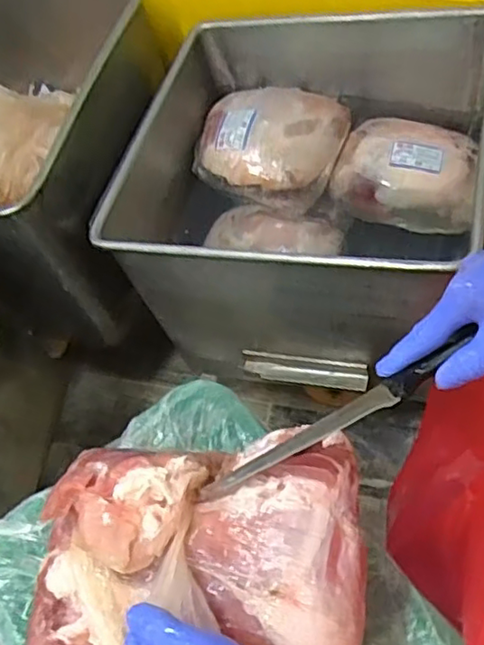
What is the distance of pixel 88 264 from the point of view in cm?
131.1

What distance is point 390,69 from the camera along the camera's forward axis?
1353 millimetres

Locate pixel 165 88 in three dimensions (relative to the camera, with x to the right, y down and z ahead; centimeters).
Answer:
(-15.6, -49.0, 137.0)

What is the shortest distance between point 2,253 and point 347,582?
2.903ft

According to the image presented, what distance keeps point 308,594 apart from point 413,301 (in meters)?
0.613

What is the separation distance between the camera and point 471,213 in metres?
1.245

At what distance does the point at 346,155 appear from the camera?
1.340m

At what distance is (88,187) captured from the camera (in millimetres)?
1245

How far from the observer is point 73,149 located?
120.0cm

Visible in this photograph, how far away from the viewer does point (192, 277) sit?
3.593ft

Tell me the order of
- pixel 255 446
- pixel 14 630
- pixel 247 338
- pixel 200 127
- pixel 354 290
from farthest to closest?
pixel 200 127, pixel 247 338, pixel 354 290, pixel 14 630, pixel 255 446

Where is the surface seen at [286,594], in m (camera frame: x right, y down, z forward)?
(0.036, 0.220, 0.490)

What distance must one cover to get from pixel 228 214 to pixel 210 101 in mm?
309

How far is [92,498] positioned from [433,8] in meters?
1.155

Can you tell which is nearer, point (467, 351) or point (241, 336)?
point (467, 351)

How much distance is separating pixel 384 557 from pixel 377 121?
104.5 cm

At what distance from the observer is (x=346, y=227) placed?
4.370ft

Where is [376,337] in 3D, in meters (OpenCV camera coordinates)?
(0.247, 0.029, 1.126)

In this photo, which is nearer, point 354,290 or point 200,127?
point 354,290

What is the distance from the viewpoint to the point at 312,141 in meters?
1.318

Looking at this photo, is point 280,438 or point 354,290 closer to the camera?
point 280,438

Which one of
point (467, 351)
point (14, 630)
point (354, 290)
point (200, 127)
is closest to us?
point (467, 351)

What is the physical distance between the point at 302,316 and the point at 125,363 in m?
0.689
